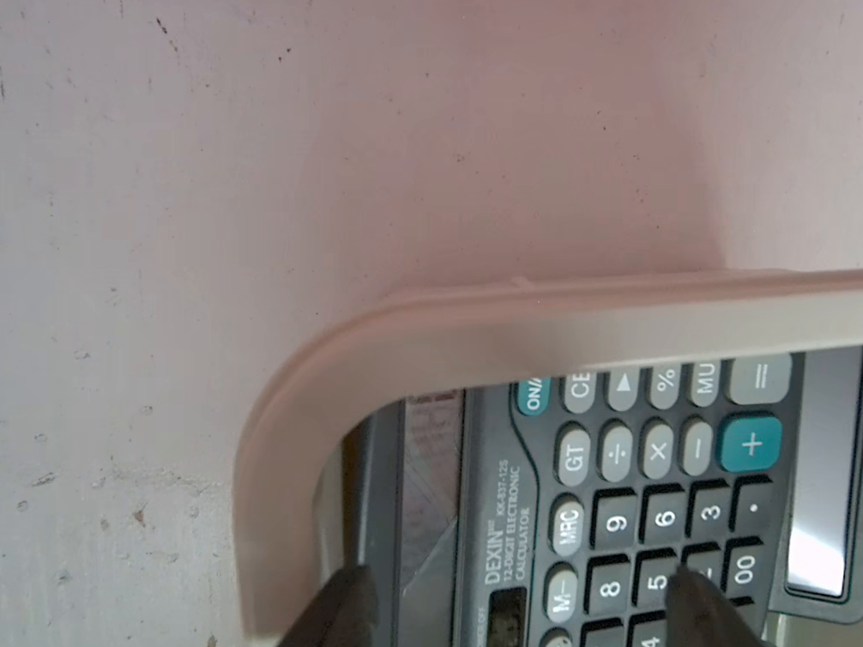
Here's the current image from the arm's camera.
the black calculator at 544,492 along-axis offset from fingertips: 6.8 cm
side offset from the gripper to the black calculator at 544,492: right: 0.8 cm
